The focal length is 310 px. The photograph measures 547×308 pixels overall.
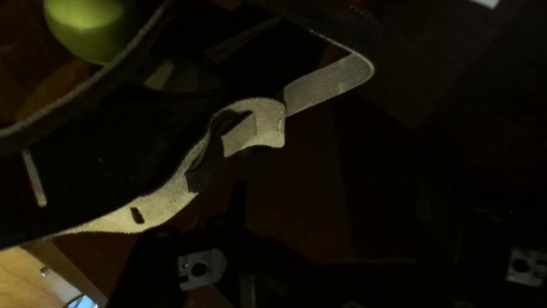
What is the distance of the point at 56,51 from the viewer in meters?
0.155

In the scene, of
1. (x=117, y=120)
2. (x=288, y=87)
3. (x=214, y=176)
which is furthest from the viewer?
(x=288, y=87)

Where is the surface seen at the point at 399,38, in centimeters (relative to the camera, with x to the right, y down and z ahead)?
(14.0, -13.3, 35.6)

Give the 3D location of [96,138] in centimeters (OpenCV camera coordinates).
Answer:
(-8.9, -0.9, 15.6)

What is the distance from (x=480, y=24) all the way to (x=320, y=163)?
0.207 m

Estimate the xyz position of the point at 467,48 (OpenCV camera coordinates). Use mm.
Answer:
(196, -111, 321)

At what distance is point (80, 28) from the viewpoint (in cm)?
13.6

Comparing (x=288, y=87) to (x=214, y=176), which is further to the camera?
(x=288, y=87)

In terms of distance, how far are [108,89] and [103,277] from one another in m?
0.180

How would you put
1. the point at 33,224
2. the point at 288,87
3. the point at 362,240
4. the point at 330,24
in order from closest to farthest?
the point at 33,224 → the point at 330,24 → the point at 288,87 → the point at 362,240

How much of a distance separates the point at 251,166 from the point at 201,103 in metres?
0.142

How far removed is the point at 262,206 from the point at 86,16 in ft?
0.722

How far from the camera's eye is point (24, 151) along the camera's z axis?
13.6 centimetres

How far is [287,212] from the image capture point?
1.032 feet

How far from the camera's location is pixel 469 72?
1.095 feet

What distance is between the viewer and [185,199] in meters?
0.212

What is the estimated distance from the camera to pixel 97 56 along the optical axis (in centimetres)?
14.5

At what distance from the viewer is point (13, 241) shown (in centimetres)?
12.9

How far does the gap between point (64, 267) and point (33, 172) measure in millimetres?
177

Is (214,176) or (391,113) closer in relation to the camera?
(214,176)

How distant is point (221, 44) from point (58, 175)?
0.543 feet

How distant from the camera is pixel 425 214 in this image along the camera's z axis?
15.5cm

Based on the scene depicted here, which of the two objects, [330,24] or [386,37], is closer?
[330,24]
